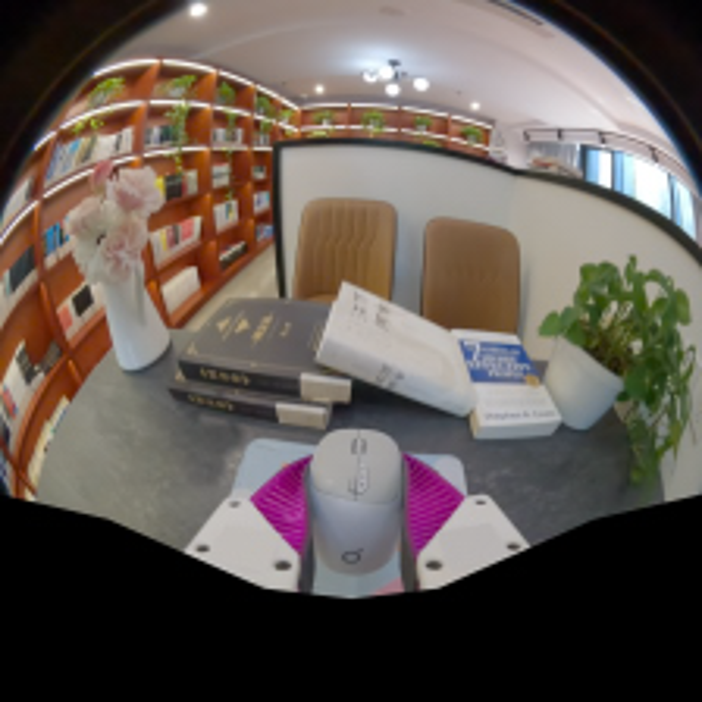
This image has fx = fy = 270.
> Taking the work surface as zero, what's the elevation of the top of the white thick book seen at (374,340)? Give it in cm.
10.8 cm
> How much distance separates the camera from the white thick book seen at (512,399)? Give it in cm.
32.8 cm
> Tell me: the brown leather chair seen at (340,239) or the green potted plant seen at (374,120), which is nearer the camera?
The brown leather chair
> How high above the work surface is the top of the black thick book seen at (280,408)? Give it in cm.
3.2 cm
